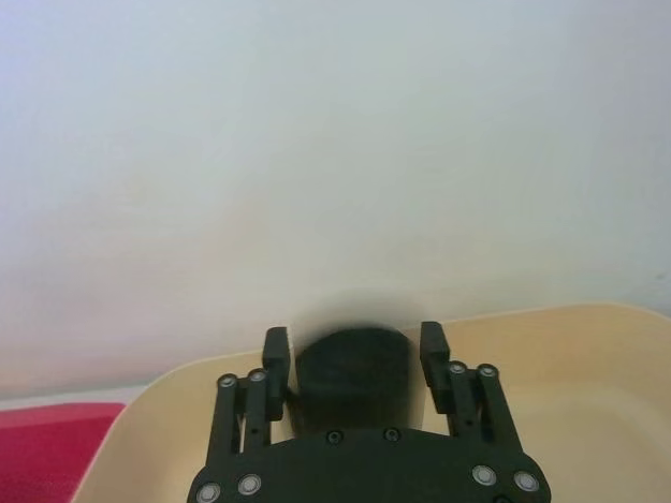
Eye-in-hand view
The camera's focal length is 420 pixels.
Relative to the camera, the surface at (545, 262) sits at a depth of 347 mm.
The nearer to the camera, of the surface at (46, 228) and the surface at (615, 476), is the surface at (615, 476).
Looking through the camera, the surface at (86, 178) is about 302 mm away.
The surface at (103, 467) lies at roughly 241 mm from the camera.
